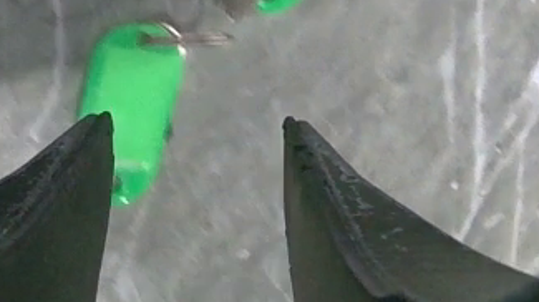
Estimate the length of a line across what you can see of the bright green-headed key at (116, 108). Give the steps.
Real span ≈ 2.3 cm
Endpoints: (82, 100), (169, 121)
Span in the image = sqrt((169 - 82)^2 + (121 - 100)^2) = 89 px
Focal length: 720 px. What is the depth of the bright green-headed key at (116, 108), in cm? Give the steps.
Distance from the camera = focal length * real span / span in the image = 720 * 2.3 / 89 = 18.6 cm
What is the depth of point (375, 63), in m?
0.207
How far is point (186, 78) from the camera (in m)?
0.182
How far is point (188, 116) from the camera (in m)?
0.186
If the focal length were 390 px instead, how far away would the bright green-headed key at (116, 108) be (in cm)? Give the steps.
Distance from the camera = focal length * real span / span in the image = 390 * 2.3 / 89 = 10.1 cm
